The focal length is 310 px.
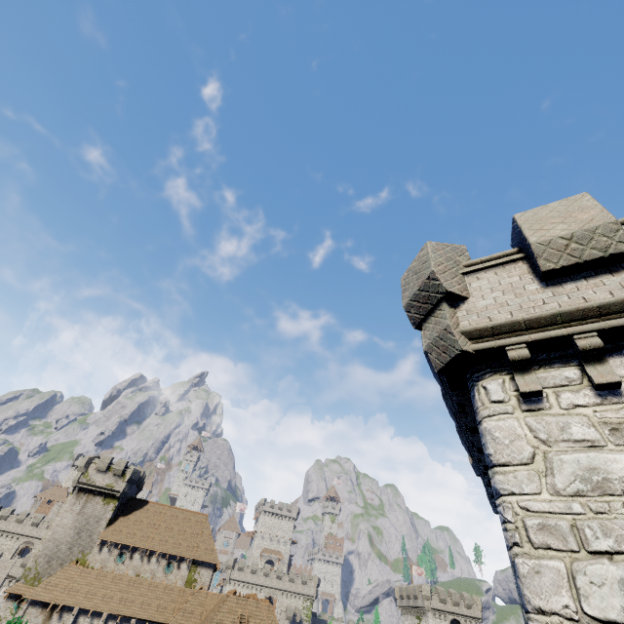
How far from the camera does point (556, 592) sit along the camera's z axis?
12.2 feet

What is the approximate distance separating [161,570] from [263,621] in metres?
18.2

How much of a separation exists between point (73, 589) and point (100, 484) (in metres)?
11.2

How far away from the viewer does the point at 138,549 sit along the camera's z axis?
39.9 metres

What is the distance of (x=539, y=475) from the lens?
452 centimetres

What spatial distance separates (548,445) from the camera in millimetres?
4711

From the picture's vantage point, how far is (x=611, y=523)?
3881 mm

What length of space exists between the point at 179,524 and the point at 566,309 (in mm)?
54323

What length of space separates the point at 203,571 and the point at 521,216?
172 feet

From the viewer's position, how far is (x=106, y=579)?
36.2 metres

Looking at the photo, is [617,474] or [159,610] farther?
[159,610]

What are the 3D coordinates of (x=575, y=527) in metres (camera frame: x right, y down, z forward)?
(3.38, 2.77, 4.00)

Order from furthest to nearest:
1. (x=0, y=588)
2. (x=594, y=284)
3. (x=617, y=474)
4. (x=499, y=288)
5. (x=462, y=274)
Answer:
(x=0, y=588)
(x=462, y=274)
(x=499, y=288)
(x=594, y=284)
(x=617, y=474)

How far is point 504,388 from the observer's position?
5559 mm

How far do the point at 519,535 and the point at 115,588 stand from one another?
162ft

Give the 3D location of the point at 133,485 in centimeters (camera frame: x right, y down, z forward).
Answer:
(-2529, 2446, 4409)

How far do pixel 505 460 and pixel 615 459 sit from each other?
4.31 ft

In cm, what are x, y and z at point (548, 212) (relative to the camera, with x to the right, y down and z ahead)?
(498, -211, 658)

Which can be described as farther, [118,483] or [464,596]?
[464,596]

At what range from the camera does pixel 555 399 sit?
200 inches

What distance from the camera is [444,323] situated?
6.42m

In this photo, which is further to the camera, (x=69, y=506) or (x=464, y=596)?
(x=464, y=596)

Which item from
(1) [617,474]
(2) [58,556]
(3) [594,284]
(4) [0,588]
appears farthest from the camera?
(4) [0,588]
